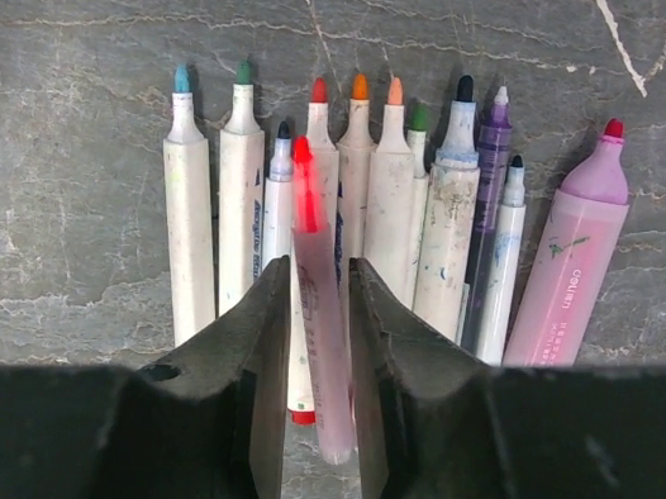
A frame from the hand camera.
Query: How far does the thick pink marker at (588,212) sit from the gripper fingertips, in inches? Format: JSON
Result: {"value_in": 3.4}
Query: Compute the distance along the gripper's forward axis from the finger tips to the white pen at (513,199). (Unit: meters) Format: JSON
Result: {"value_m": 0.030}
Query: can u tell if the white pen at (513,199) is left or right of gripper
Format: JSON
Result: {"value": "right"}
